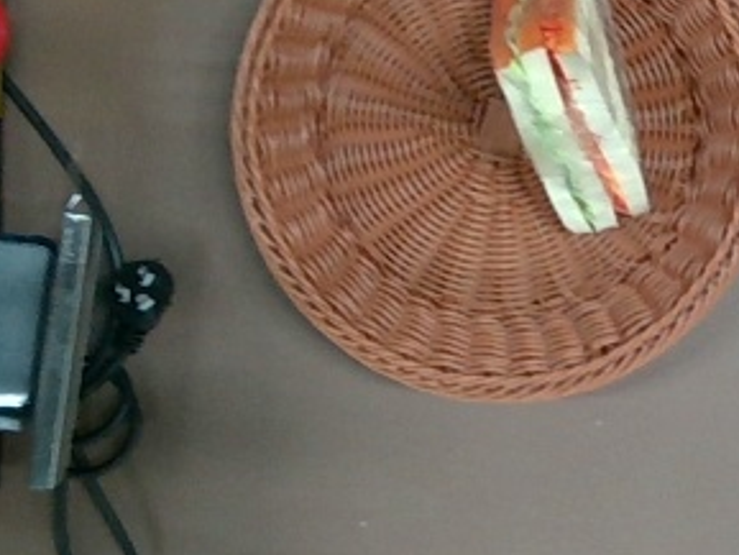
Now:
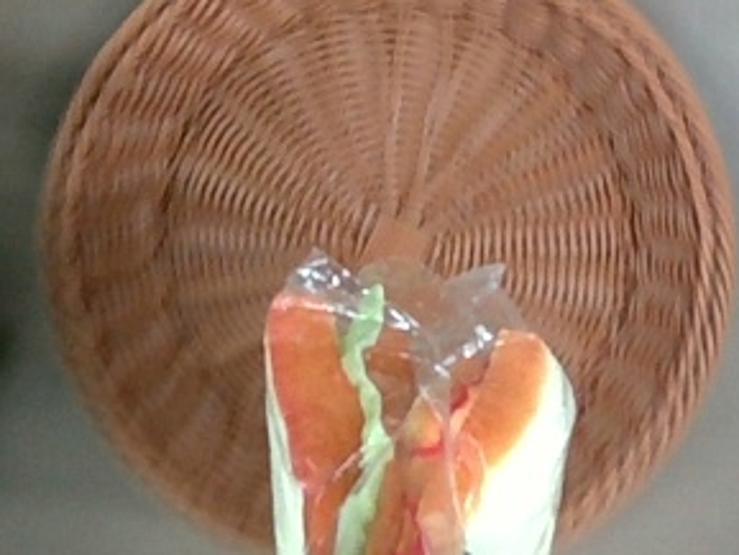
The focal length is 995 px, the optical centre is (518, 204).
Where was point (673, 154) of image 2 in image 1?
[717, 20]
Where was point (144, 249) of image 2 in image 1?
[307, 150]
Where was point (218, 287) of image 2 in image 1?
[365, 178]
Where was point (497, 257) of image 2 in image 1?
hidden
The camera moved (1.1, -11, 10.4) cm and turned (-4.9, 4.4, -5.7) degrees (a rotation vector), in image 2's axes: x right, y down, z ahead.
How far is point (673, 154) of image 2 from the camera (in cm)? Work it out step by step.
Same point in image 1: (717, 20)
Lens distortion: small
Corrected for the turn = (717, 20) rotated by (4.9, -4.4, 5.7) degrees = (663, -49)
Parallax in y = -49 - 154 = -203 px
Pixels from centre = -49 - 204 = -253 px
Depth = (focal length * move down - pixels from centre * move ahead) / parallax = (995 * (-11) - (-253) * 10.4) / (-203) = (-10945 - (-2631.2)) / (-203) = -8313.8 / (-203) = 41.0 cm
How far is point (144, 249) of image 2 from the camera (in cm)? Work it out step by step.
Same point in image 1: (307, 150)
Lens distortion: small
Corrected for the turn = (307, 150) rotated by (4.9, -4.4, 5.7) degrees = (234, 37)
Parallax in y = 37 - 249 = -212 px
Pixels from centre = 37 - 204 = -167 px
Depth = (focal length * move down - pixels from centre * move ahead) / parallax = (995 * (-11) - (-167) * 10.4) / (-212) = (-10945 - (-1736.8)) / (-212) = -9208.2 / (-212) = 43.4 cm
